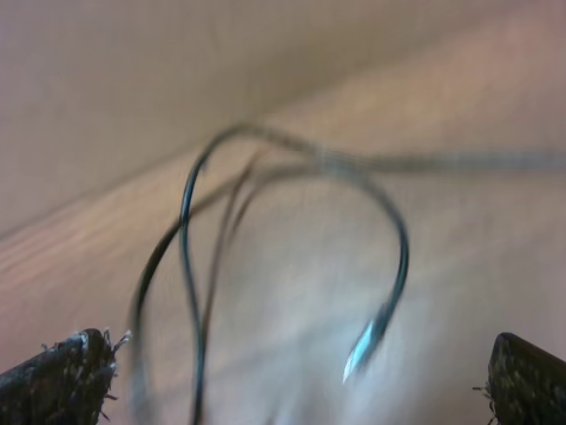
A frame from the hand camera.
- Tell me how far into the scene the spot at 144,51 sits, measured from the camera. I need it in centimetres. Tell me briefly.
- Looking through the camera, the spot at 144,51 is about 24.0 centimetres away.
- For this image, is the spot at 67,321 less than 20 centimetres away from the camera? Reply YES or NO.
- NO.
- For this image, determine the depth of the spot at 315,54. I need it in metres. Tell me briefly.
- The camera sees the spot at 315,54 at a depth of 0.283 metres.
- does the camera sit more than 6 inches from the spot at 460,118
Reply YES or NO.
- YES.
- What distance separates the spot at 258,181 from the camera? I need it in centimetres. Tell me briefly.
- The spot at 258,181 lies at roughly 28.0 centimetres from the camera.
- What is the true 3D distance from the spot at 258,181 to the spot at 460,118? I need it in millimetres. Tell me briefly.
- The real-world distance between the spot at 258,181 and the spot at 460,118 is approximately 147 millimetres.
